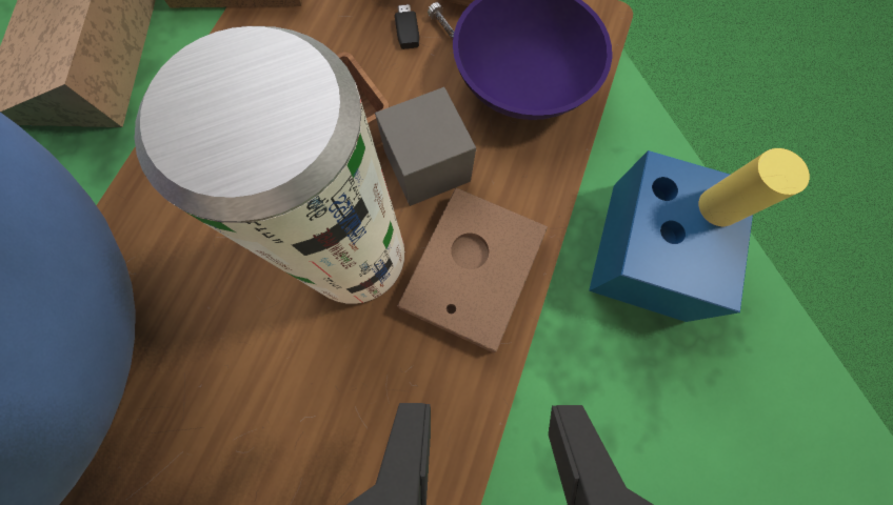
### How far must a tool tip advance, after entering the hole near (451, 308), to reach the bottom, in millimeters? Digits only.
6

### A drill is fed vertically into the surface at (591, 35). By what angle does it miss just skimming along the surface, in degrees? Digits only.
24

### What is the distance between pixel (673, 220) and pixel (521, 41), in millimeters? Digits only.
148

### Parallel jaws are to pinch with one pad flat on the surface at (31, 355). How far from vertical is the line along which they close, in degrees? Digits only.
88

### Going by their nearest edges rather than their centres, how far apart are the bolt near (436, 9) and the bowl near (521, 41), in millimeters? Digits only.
14

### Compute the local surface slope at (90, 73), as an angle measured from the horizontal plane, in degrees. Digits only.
90

